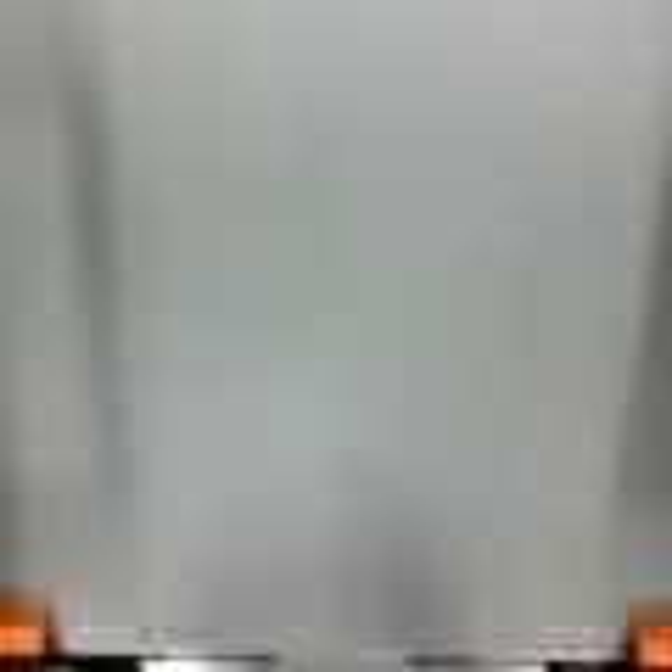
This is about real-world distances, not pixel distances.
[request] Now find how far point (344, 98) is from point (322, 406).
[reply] 12.0 cm
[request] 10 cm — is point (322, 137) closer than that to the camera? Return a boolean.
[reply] False
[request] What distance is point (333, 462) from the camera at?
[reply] 35.3 cm
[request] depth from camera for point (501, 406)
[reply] 34.3 cm
